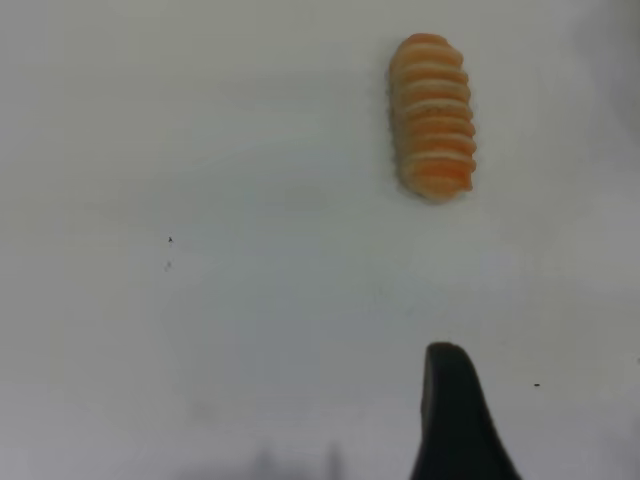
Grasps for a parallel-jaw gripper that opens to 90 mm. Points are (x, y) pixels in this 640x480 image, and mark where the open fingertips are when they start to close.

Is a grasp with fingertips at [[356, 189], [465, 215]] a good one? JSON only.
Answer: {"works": false, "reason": "slips"}

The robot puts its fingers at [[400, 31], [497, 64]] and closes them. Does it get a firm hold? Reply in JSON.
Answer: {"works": false, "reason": "slips"}

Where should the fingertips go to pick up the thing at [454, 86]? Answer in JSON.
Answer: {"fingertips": [[381, 122], [479, 119]]}

